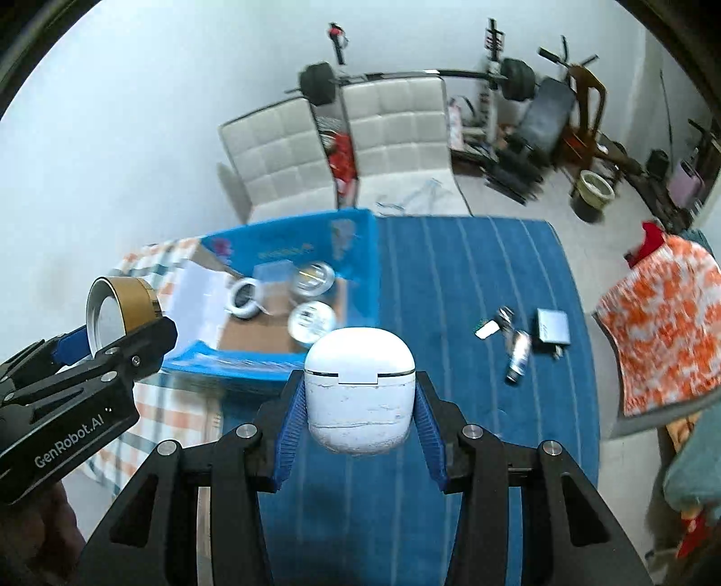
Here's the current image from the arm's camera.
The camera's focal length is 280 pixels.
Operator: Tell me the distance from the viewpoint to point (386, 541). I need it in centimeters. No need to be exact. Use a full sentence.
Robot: From the viewpoint of this photo, point (386, 541) is 27 centimeters away.
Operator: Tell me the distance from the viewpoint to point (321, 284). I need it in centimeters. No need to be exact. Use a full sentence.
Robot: From the viewpoint of this photo, point (321, 284) is 41 centimeters away.
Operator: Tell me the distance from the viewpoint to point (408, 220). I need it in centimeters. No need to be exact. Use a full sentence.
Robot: From the viewpoint of this photo, point (408, 220) is 51 centimeters away.
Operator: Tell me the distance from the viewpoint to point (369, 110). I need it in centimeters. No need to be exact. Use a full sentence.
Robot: From the viewpoint of this photo, point (369, 110) is 86 centimeters away.
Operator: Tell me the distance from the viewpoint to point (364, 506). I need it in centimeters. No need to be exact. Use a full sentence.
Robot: From the viewpoint of this photo, point (364, 506) is 30 centimeters away.
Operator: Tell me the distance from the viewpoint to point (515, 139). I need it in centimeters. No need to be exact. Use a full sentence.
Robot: From the viewpoint of this photo, point (515, 139) is 123 centimeters away.
